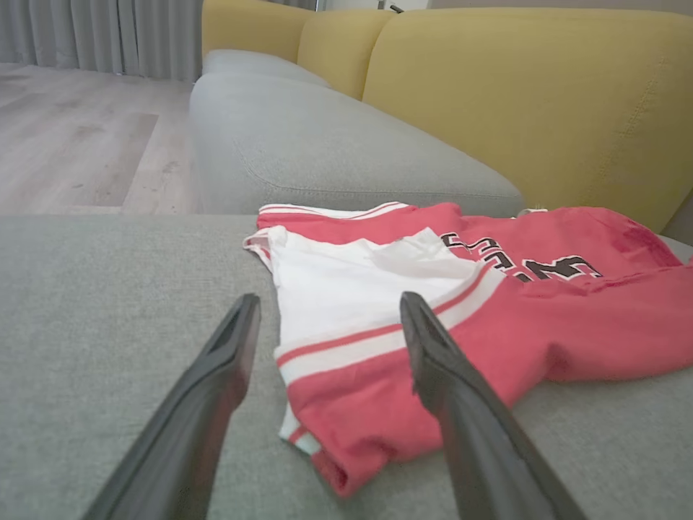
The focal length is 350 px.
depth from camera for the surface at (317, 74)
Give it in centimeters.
I'd say 196.6 cm.
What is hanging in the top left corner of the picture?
It is a grey curtain hanging in folds.
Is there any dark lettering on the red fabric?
Yes, there is dark lettering with a white outline on the red fabric.
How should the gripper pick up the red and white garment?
Pinch a raised fold of the cloth and lift slowly, so that it doesn't grab the sofa fabric underneath.
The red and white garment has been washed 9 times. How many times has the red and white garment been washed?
9 times.
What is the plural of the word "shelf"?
The plural of "shelf" is "shelves".
